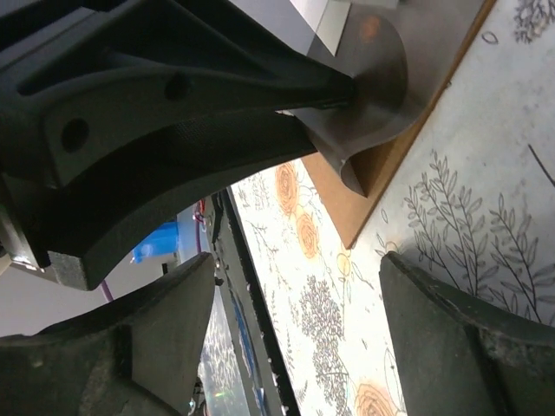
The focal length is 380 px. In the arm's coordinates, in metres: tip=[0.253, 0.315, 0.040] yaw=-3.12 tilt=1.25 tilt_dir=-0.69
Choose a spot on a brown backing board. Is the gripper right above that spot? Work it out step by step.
Brown backing board: pixel (375, 164)
Spot straight below the gripper: (297, 258)
Error right in the image ~ 0.003 m
Error up in the image ~ 0.036 m
Image right, in the arm's axes = (cos(yaw), sin(yaw)) = (cos(-3.12), sin(-3.12)) = (-1.000, -0.022)
Image up, in the arm's axes = (-sin(yaw), cos(yaw)) = (0.022, -1.000)
Move = error right * image right + error up * image up = 0.003 * (-1.000, -0.022) + 0.036 * (0.022, -1.000) = (-0.002, -0.036) m
Goal = tip + move = (0.253, 0.315) + (-0.002, -0.036) = (0.251, 0.279) m
Distance to move = sqrt((-0.002)**2 + (-0.036)**2) = 0.036 m
Lined up (within 0.02 m)? 0.036 >= 0.02, so no
